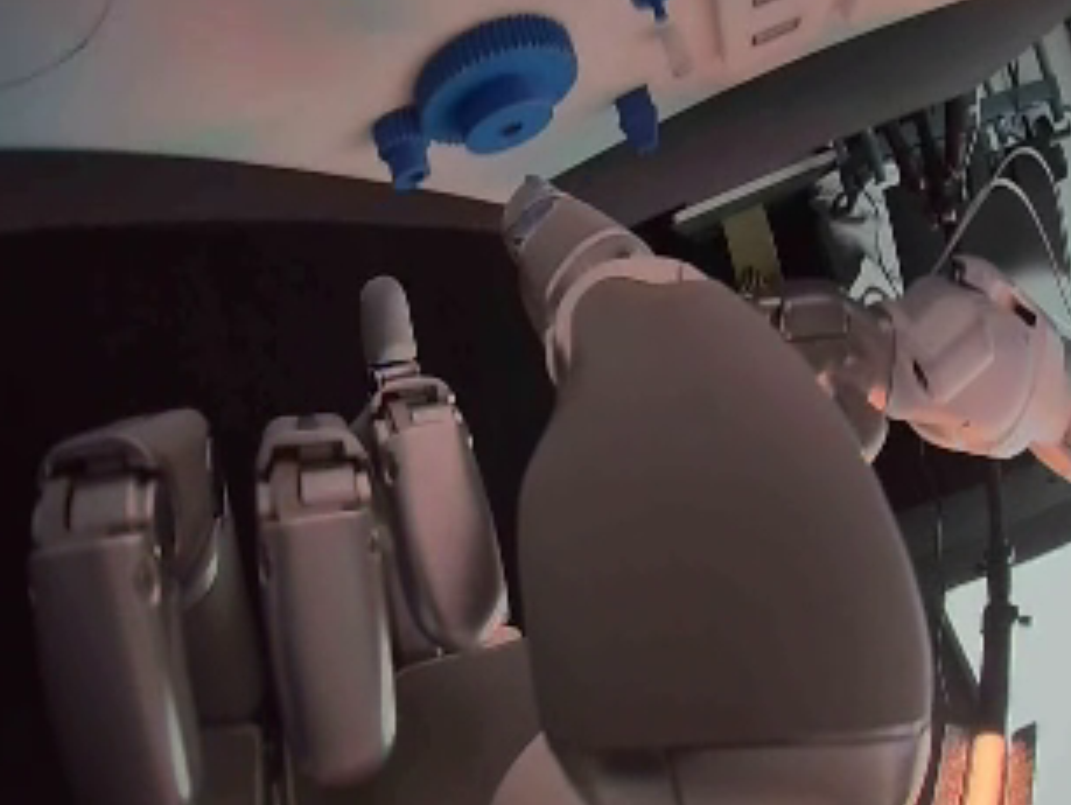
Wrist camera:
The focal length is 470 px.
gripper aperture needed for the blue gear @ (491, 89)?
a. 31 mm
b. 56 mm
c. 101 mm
b. 56 mm
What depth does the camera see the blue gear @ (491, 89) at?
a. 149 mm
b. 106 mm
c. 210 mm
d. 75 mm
a. 149 mm
